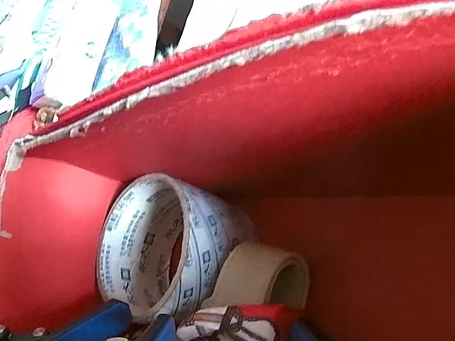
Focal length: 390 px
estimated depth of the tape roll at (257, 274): 18.0 cm.
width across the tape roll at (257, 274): 4.5 cm.
